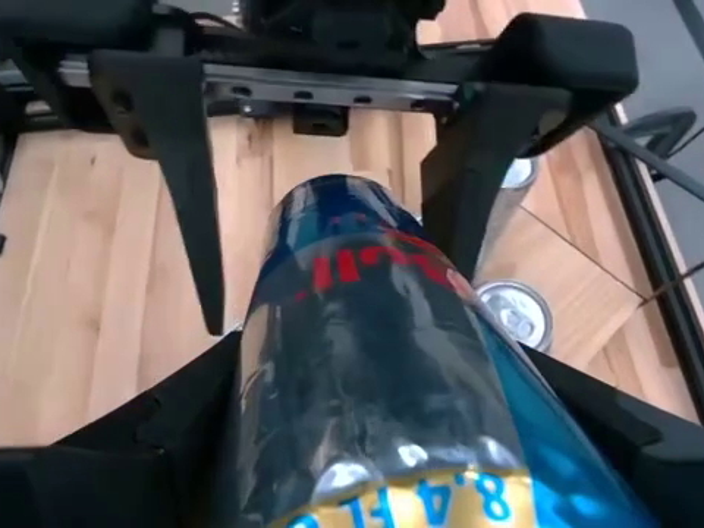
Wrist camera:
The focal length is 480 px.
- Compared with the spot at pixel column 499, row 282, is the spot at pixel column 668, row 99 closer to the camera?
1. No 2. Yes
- 1
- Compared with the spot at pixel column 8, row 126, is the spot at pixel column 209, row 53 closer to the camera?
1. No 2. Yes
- 2
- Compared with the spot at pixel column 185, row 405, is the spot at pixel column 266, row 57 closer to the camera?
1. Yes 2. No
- 2
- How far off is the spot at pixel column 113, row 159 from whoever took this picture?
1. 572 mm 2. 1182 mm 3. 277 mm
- 1
